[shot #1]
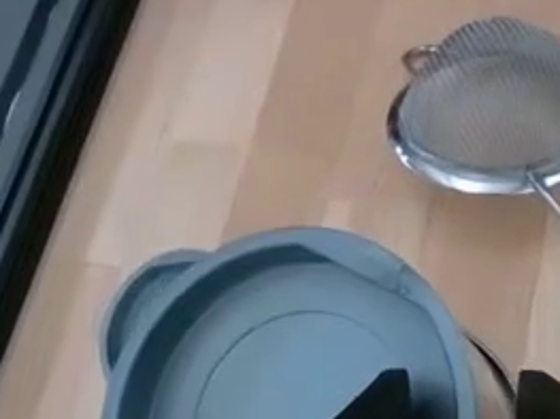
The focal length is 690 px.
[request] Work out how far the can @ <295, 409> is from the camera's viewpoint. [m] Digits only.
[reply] 0.113
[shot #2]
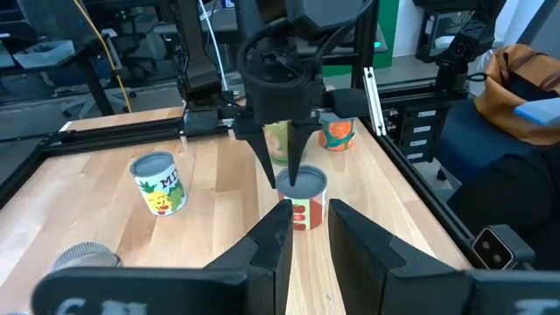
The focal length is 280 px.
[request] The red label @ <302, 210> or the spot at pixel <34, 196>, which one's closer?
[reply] red label @ <302, 210>
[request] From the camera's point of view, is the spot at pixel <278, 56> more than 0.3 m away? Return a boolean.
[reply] false
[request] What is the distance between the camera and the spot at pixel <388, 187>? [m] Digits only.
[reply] 0.413
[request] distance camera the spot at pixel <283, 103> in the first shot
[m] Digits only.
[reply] 0.337
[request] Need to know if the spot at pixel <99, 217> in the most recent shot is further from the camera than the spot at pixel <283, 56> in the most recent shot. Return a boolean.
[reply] true
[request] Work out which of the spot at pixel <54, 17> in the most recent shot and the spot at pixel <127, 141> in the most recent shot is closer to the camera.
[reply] spot at pixel <127, 141> in the most recent shot
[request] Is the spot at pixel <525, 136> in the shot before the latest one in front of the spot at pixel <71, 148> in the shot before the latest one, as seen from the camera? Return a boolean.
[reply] true
